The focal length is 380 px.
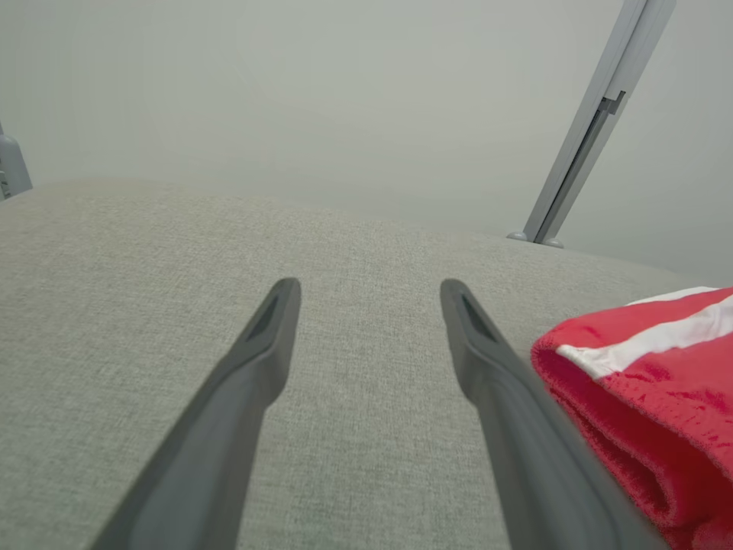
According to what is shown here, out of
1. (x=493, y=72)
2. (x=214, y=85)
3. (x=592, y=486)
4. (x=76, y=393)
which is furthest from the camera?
(x=214, y=85)

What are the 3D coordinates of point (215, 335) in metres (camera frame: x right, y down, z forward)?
(-0.085, 0.034, 0.216)

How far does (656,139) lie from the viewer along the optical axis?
22.33 inches

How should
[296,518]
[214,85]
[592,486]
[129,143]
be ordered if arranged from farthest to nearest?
[129,143] → [214,85] → [296,518] → [592,486]

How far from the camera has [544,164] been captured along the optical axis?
608 mm

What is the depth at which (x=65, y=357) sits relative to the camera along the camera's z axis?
0.632ft

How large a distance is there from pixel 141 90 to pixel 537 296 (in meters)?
0.676

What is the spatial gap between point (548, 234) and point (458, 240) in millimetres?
412

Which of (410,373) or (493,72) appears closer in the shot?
(410,373)

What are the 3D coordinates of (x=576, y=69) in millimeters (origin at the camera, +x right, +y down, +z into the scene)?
(311, -303, 525)

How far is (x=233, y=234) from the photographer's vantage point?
310 mm

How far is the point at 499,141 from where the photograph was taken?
59.6 cm

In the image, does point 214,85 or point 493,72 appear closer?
point 493,72

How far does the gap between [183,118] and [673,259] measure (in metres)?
0.928

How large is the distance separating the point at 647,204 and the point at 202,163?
2.595ft

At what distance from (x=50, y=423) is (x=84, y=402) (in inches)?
0.56

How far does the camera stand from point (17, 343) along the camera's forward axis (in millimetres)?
196

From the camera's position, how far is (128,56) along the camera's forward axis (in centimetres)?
58.2

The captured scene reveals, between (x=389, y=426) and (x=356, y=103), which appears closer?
(x=389, y=426)

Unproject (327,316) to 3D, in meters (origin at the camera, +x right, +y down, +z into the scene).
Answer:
(-0.024, 0.026, 0.239)

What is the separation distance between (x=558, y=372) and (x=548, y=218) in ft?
1.803

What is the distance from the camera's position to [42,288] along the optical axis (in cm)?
23.0

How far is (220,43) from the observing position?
0.558 meters
